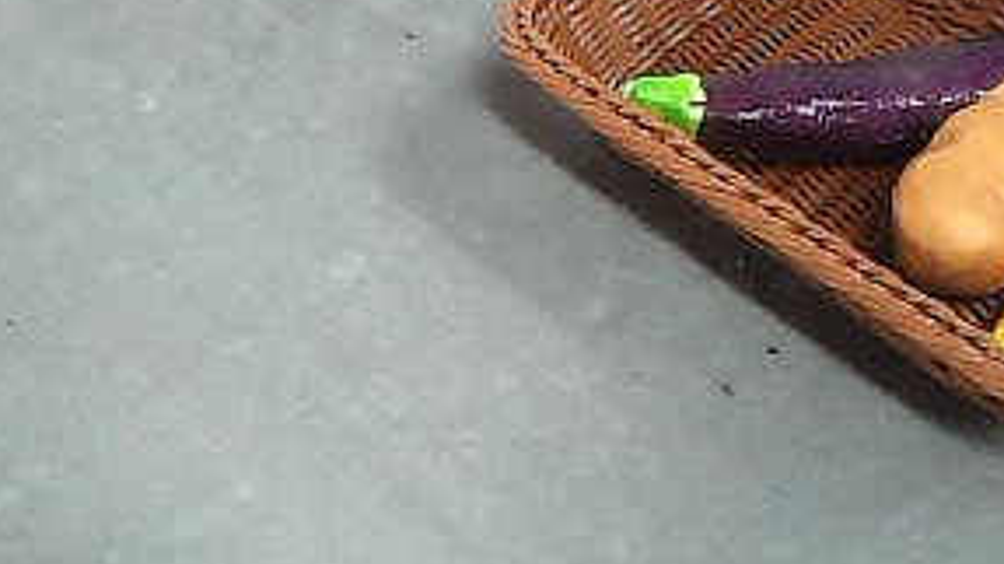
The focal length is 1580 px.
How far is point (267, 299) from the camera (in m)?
0.65
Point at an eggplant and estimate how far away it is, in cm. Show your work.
Location: (865, 106)
Endpoints: (850, 62), (861, 159)
Size in pixels = √((861 - 850)² + (159 - 62)²) = 98 px
True size ≈ 3.7 cm
Distance = focal length · true size / size in pixels = 1580 · 3.7 / 98 = 59.7 cm
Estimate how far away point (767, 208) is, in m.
0.56
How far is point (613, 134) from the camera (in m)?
0.60
